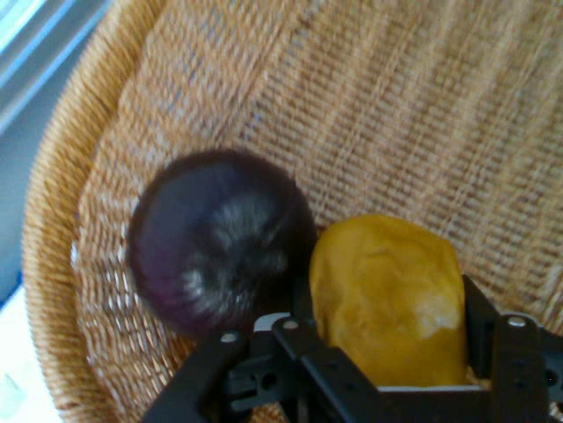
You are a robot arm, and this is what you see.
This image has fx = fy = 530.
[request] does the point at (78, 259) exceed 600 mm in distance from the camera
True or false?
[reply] False.
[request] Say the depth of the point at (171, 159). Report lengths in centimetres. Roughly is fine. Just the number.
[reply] 26
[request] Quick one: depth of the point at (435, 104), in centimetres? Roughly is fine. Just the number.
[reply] 26
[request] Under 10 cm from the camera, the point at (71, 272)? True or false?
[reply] False.
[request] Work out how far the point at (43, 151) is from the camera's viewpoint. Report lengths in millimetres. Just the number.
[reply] 217
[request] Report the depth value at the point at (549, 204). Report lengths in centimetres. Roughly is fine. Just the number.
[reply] 24
